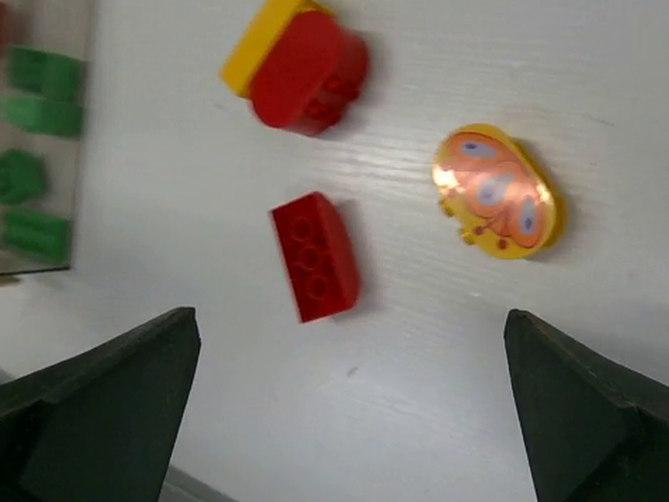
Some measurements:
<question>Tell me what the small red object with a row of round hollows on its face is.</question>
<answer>It is a red toy building brick lying on its side.</answer>
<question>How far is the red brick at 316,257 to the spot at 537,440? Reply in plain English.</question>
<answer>The segment joining the red brick at 316,257 and the spot at 537,440 has a length of 19 cm.</answer>
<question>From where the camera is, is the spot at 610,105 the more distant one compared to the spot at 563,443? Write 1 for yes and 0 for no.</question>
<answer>1</answer>
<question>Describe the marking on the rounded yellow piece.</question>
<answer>It has an orange butterfly-like design with pale bluish spots on its wings.</answer>
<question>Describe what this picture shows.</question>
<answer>Red and yellow toy building pieces lie scattered on a whitish surface between two dark gripper fingers, with several green bricks in a container at the left edge.</answer>
